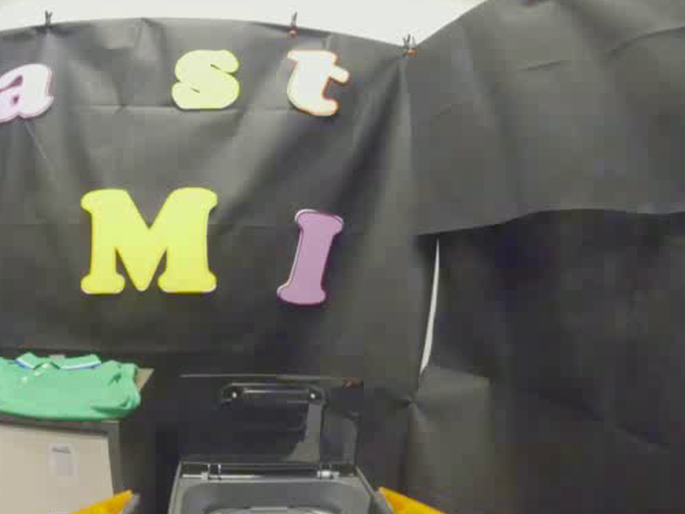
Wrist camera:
range to the spot at pixel (x=494, y=449) ... 97.2 cm.
distance from camera to the spot at pixel (x=332, y=183) ... 126.9 cm.
depth gap the spot at pixel (x=260, y=77) vs the spot at pixel (x=618, y=261) ... 44.0 cm.
more remote of the spot at pixel (x=151, y=78) and the spot at pixel (x=270, y=506) ... The spot at pixel (x=151, y=78).
